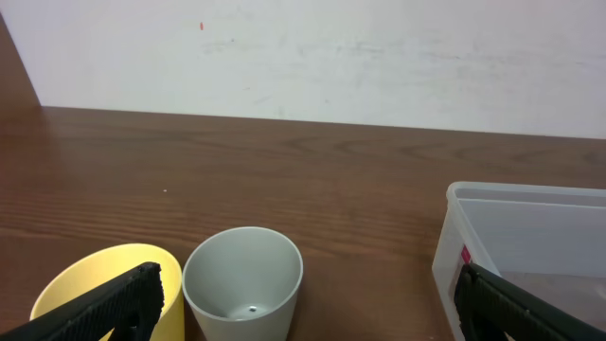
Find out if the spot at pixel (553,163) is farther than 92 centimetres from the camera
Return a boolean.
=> false
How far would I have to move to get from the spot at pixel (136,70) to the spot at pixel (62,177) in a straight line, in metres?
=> 0.249 metres
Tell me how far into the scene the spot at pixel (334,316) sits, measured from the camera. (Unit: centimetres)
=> 26.7 centimetres
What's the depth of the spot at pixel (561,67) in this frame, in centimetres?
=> 53.0 centimetres
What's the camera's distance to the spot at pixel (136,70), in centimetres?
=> 56.7 centimetres
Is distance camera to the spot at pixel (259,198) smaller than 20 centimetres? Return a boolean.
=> false
